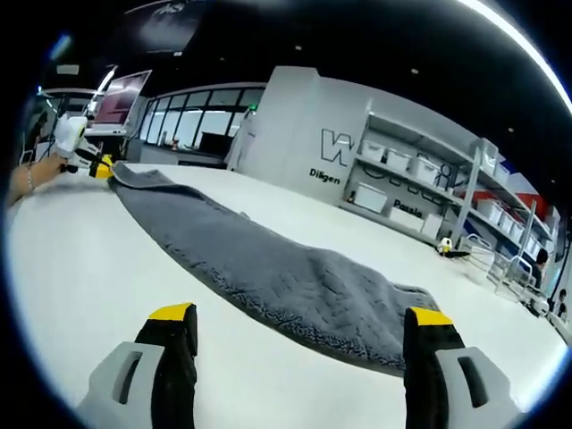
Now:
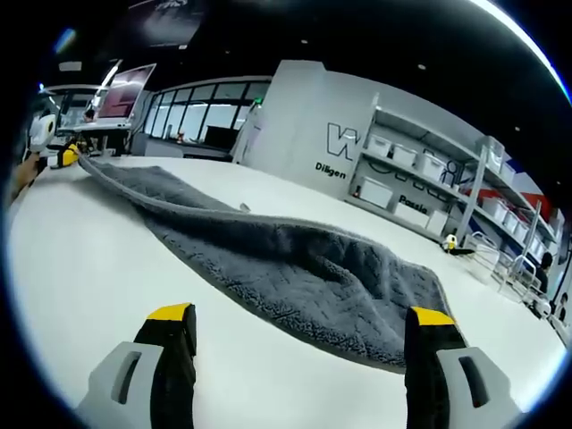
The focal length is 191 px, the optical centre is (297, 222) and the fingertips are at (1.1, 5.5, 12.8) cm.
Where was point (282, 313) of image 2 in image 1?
[285, 319]
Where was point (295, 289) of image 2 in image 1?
[297, 296]
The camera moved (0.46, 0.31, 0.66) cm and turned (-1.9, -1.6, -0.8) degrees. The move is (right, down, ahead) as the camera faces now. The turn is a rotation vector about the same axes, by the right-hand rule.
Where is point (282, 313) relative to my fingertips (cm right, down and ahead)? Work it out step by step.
Match in image 1: (285, 319)
Lens distortion: small
Corrected for the turn = (285, 319) rotated by (1.9, 1.6, 0.8) degrees = (289, 311)
Shift in x = 289 - 282 = 7 px, too small to triangulate
Depth by eye ~ 13.7 cm
Right of the camera ~ -1.1 cm
Down from the camera ~ 7.1 cm
Offset = (right, down, depth) - fingertips = (-1.1, 7.1, 13.7) - (1.1, 5.5, 12.8) = (-2.2, 1.6, 0.9) cm
Between the fingers? maybe
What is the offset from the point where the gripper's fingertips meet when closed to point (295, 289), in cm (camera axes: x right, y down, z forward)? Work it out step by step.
Match in image 1: (297, 296)
Lens distortion: small
Corrected for the turn = (297, 296) rotated by (1.9, 1.6, 0.8) degrees = (301, 289)
Shift in x = 301 - 295 = 6 px, too small to triangulate
Depth by eye ~ 17.1 cm
Right of the camera ~ -0.2 cm
Down from the camera ~ 6.3 cm
Offset = (right, down, depth) - fingertips = (-0.2, 6.3, 17.1) - (1.1, 5.5, 12.8) = (-1.3, 0.8, 4.3) cm
Between the fingers? no
